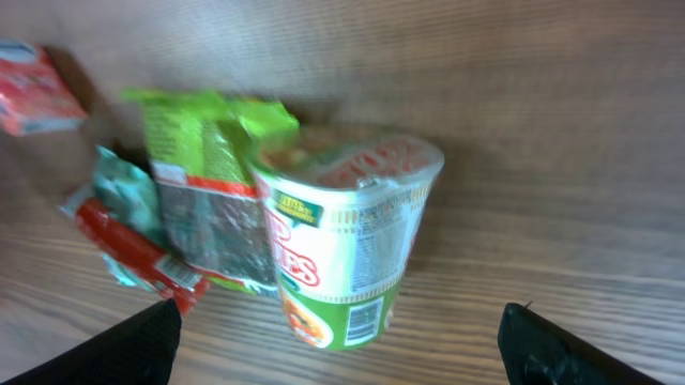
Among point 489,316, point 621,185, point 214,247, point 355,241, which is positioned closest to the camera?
point 355,241

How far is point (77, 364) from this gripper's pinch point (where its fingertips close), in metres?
0.06

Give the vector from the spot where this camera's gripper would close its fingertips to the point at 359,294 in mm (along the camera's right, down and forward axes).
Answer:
(10, 15, 73)

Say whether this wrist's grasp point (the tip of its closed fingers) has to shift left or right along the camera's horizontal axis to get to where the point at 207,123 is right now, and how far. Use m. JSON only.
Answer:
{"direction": "left", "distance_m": 0.085}

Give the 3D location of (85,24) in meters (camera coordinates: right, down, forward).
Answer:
(-0.203, -0.134, 0.275)

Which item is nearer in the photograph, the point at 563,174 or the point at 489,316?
the point at 563,174

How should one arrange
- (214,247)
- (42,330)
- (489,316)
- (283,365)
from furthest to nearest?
(42,330), (283,365), (214,247), (489,316)

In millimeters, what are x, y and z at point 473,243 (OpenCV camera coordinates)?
(82, 32, 213)

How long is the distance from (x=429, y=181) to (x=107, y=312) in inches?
15.61

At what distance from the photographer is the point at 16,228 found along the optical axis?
0.40m

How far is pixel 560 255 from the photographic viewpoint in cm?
19.7

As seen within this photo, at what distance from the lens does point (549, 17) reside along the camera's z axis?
0.551ft

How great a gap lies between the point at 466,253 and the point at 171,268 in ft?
0.70

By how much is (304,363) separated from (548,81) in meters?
0.27

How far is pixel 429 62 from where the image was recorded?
193 mm

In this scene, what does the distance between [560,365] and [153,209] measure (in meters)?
0.28

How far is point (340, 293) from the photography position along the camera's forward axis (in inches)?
6.52

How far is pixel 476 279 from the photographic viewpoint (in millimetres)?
219

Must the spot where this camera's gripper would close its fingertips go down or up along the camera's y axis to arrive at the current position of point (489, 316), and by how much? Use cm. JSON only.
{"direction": "down", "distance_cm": 4.5}

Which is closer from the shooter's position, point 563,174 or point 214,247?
point 563,174

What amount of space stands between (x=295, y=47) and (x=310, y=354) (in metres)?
0.24

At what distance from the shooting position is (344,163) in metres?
0.15

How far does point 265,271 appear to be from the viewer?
9.19 inches

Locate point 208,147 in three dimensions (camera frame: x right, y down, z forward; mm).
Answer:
(-84, -29, 223)

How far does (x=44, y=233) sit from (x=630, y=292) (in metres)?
0.52

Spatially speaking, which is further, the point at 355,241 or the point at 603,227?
the point at 603,227

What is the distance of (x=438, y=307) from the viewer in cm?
23.4
